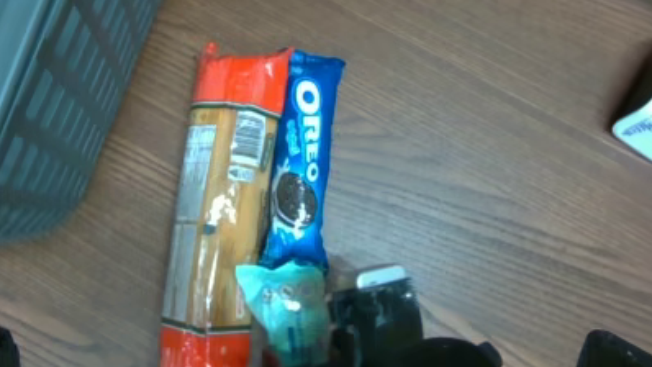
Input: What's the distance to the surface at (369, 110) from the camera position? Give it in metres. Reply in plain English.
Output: The camera's distance to the surface at (369, 110) comes out to 0.502 meters.
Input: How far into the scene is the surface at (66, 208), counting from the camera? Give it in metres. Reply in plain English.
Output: From the look of it, the surface at (66, 208) is 0.386 meters from the camera.
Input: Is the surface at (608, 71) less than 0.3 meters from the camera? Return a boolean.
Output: False
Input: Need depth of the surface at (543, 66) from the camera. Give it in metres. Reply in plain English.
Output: Looking through the camera, the surface at (543, 66) is about 0.532 meters away.
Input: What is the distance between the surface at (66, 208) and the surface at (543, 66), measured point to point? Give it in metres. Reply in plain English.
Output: The distance from the surface at (66, 208) to the surface at (543, 66) is 0.452 meters.
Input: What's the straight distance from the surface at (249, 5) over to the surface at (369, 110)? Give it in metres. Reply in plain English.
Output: The actual distance between the surface at (249, 5) and the surface at (369, 110) is close to 0.151 meters.
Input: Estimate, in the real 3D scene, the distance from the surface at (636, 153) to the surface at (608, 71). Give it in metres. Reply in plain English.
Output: The segment joining the surface at (636, 153) and the surface at (608, 71) has a length of 0.085 meters.
